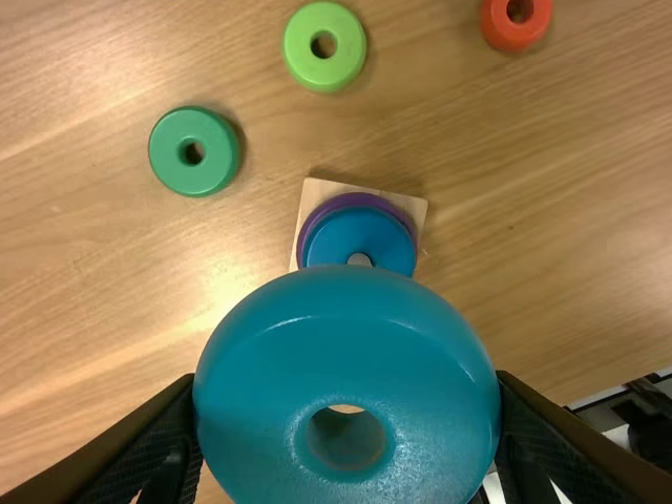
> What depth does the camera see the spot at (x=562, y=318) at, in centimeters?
31.3 cm
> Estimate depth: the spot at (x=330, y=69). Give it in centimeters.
25.2 cm
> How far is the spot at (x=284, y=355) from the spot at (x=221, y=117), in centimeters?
24.1 cm
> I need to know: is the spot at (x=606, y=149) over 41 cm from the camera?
Nope
